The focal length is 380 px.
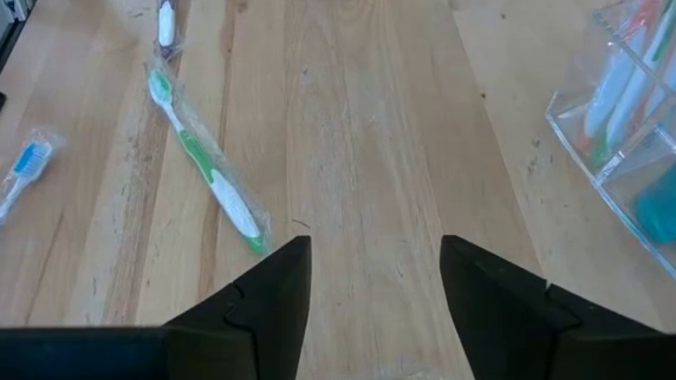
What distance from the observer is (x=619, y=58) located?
193 mm

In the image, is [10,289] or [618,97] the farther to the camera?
[10,289]

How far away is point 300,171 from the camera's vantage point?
0.26m

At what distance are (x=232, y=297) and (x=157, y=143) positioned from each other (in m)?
0.26

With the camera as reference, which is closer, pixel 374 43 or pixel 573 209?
pixel 573 209

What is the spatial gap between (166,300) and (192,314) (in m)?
0.19

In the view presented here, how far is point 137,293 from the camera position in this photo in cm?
23.3

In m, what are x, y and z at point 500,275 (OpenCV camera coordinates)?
(0.033, 0.017, 0.078)

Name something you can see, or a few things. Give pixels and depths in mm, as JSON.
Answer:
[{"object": "green toothbrush", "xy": [208, 165], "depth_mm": 265}]

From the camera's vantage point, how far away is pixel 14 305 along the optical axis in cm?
24.1

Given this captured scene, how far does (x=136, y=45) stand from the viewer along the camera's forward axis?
34.8 cm

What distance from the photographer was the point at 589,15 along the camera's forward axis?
28.6 centimetres

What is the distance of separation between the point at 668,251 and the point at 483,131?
118 mm

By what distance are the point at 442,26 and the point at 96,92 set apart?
297 millimetres

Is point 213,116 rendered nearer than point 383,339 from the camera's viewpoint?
No

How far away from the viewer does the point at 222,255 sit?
0.24 m

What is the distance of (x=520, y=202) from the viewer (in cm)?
22.5

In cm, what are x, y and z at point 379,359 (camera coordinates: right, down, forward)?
(2.2, 8.7, 19.7)
